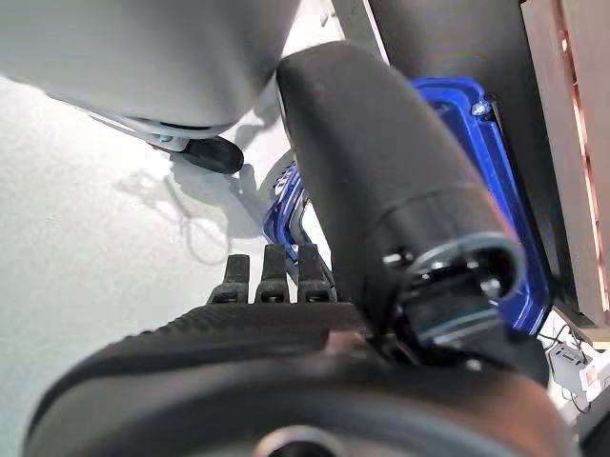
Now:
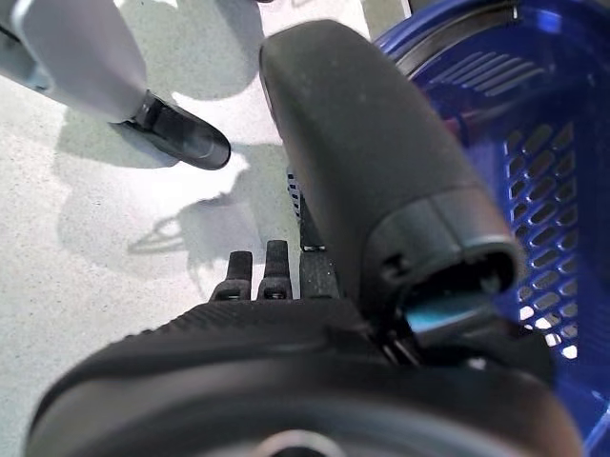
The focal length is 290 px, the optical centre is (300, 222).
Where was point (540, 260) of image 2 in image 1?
hidden
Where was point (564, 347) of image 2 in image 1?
hidden
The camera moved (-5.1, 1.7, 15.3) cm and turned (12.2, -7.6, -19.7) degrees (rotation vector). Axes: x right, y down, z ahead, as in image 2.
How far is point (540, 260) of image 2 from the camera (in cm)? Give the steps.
Match in image 1: hidden, so can't triangulate
Depth: about 33.6 cm
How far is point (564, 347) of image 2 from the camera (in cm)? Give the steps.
Match in image 1: hidden, so can't triangulate
Depth: about 33.1 cm
